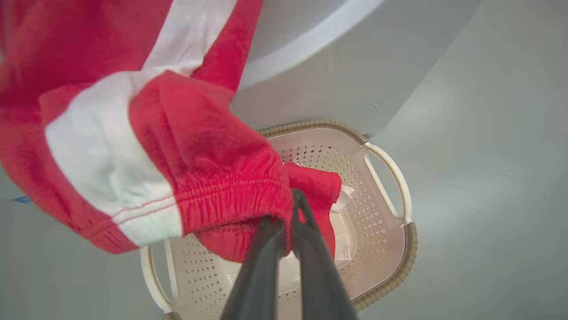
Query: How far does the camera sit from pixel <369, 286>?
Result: 24.0cm
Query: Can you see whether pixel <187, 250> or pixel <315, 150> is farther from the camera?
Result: Pixel <315, 150>
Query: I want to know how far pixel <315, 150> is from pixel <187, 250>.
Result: 20.4cm
